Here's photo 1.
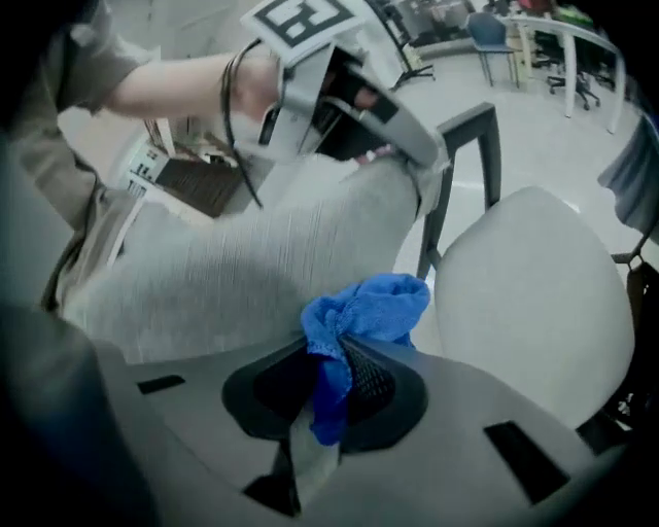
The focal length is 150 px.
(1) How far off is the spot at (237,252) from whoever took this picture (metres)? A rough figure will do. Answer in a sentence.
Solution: Its depth is about 0.08 m.
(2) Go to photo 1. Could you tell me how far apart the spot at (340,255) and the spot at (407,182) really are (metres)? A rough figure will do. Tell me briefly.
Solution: Best guess: 0.10 m.
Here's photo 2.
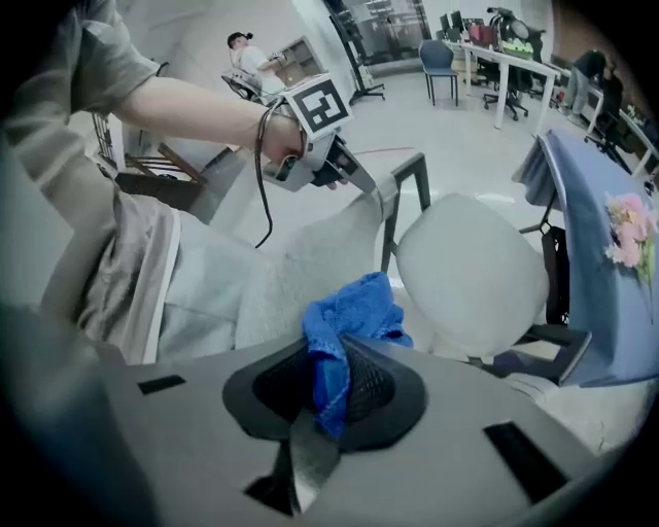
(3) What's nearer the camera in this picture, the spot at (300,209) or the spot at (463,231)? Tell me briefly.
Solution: Should be the spot at (463,231).
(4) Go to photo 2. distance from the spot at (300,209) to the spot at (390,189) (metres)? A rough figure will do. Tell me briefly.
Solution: Straight line: 1.19 m.
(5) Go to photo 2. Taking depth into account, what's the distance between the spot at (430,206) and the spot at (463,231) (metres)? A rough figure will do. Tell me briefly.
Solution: About 0.13 m, straight-line.
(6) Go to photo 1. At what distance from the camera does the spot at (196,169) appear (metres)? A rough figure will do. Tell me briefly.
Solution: About 2.56 m from the camera.
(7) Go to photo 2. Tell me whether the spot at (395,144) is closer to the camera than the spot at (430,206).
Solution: no
